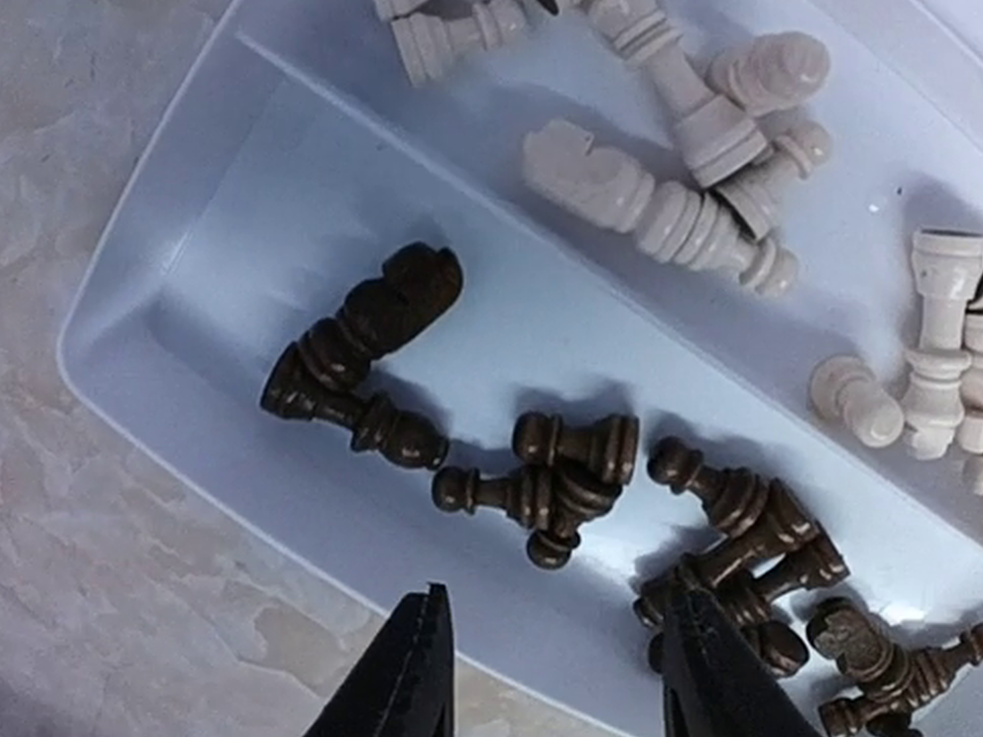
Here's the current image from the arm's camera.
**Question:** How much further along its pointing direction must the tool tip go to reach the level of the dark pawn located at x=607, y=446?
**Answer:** That'd be 58 millimetres.

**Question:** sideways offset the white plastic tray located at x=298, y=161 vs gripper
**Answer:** That's 58 millimetres left.

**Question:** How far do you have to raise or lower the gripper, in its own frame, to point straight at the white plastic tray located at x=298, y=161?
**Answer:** Shift 40 millimetres up.

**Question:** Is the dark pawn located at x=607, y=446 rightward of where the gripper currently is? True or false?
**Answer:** true

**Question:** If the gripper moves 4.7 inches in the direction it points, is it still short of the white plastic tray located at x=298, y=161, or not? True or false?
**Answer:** false

